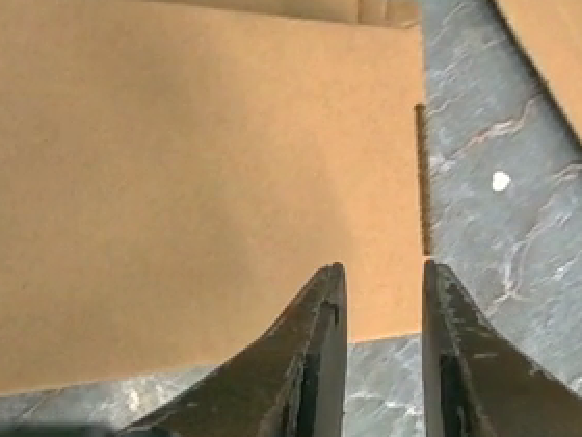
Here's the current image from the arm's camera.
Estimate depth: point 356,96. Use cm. 20.1 cm, roughly.
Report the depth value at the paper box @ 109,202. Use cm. Roughly 17.1 cm from the viewpoint.
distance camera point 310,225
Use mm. About 194 mm.
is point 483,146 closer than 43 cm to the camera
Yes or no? Yes
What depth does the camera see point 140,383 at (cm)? Point 140,383 sits about 20.1 cm away.
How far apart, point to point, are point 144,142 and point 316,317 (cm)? Best guess: 7.2 cm.
